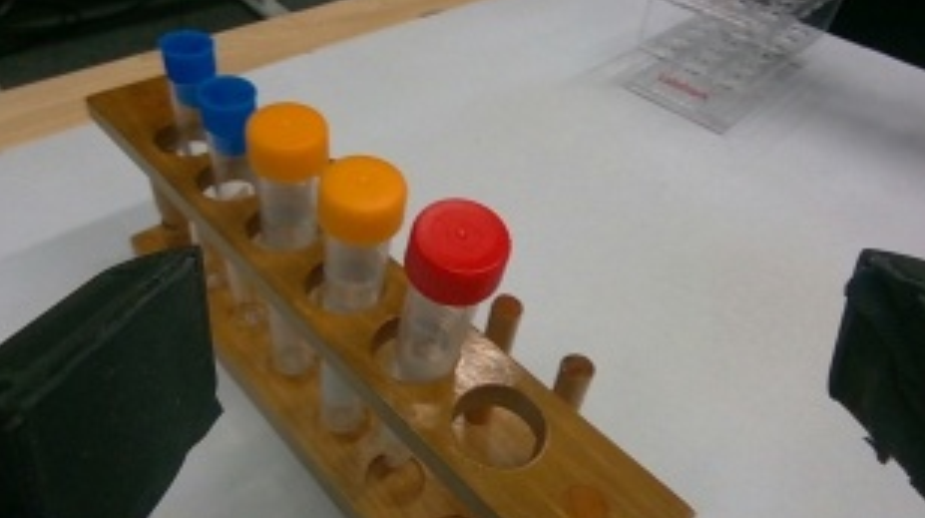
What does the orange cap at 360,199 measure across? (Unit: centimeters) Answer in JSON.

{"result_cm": 2.0}

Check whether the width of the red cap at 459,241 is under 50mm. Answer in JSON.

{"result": true}

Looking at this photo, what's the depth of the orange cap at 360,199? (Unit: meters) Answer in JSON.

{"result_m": 0.150}

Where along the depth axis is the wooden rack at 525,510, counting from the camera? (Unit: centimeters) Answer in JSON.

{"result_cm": 14.0}

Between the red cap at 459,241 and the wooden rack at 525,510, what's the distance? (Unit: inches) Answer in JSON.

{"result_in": 2.4}

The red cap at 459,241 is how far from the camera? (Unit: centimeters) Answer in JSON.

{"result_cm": 13.1}

